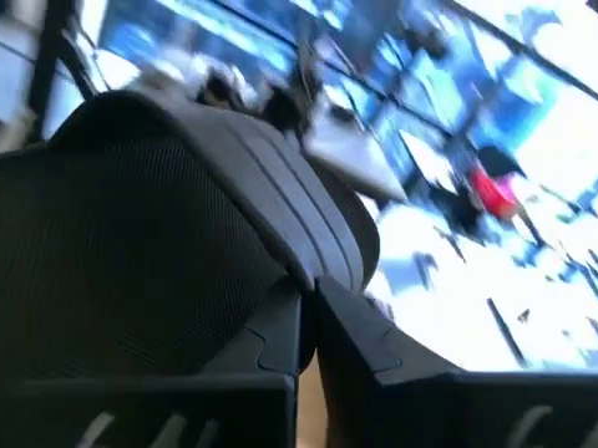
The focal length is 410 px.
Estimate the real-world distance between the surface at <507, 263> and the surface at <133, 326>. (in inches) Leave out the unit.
166
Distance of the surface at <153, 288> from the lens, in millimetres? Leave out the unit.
134
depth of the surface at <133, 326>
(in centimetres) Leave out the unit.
13
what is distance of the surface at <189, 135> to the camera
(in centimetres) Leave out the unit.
10
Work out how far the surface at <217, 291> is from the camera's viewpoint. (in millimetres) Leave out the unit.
136
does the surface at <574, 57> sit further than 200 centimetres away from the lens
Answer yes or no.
Yes
